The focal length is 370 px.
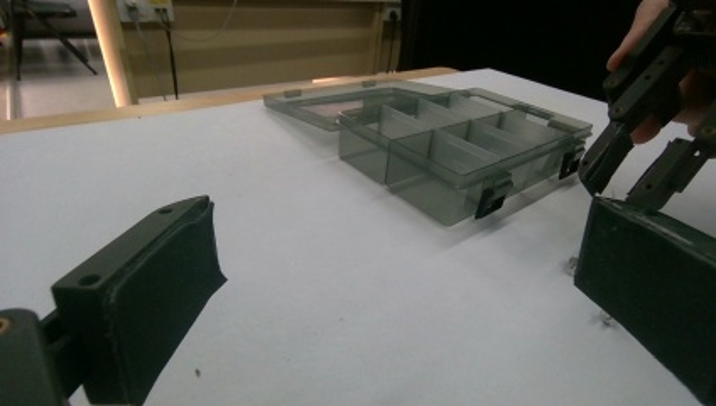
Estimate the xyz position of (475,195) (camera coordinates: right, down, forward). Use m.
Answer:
(0.077, -0.005, 0.242)

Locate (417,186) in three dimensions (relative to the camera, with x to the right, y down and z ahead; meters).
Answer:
(0.042, -0.012, 0.258)

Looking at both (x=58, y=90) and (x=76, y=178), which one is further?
(x=58, y=90)

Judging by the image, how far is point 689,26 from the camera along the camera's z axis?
0.649 feet

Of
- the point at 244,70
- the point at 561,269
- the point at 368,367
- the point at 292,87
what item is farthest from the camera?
the point at 244,70

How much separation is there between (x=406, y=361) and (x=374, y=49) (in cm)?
199.1

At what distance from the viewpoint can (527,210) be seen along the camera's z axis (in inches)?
11.03

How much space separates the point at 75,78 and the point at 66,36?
0.378m

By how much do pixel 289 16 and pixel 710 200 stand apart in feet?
5.421

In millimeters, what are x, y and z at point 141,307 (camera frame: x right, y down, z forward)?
(-38, 18, 63)

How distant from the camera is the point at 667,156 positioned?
0.192 meters

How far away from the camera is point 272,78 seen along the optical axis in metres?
1.709

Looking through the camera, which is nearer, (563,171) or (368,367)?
(368,367)

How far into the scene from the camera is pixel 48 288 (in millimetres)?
181

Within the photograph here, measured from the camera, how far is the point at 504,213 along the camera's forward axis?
10.74 inches

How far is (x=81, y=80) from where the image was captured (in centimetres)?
249.9

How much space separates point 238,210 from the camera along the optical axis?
0.818 feet

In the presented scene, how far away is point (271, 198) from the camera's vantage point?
264 mm

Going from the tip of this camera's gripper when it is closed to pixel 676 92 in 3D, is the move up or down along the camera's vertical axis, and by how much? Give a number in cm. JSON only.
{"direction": "up", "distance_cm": 6.8}

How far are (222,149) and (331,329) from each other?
8.36 inches

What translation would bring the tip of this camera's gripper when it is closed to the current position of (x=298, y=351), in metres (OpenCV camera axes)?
(-0.037, 0.064, 0.053)

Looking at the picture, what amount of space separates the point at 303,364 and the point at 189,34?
1587 millimetres

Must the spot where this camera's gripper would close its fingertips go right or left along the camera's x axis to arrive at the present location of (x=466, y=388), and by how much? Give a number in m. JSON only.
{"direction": "right", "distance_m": 0.037}

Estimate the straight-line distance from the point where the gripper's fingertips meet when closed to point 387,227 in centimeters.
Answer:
13.7

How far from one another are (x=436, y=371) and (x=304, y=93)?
0.386m

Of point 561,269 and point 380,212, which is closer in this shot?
point 561,269

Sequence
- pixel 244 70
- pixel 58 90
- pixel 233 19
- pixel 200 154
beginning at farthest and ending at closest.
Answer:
1. pixel 58 90
2. pixel 244 70
3. pixel 233 19
4. pixel 200 154
